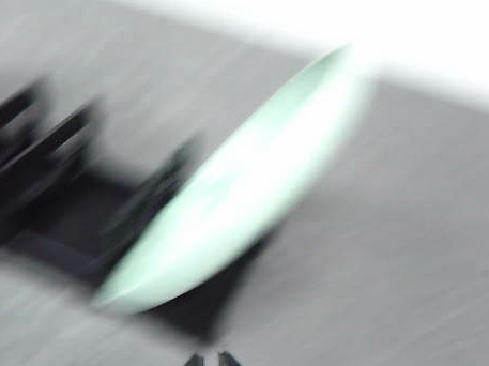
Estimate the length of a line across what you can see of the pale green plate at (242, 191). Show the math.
Physical size: about 17.5 cm
Opposite edges: (121, 311), (362, 71)
Size in pixels = sqrt((362 - 121)^2 + (311 - 71)^2) = 340 px
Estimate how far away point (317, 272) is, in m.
0.379
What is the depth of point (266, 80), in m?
0.570
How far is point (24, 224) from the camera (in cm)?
37.5
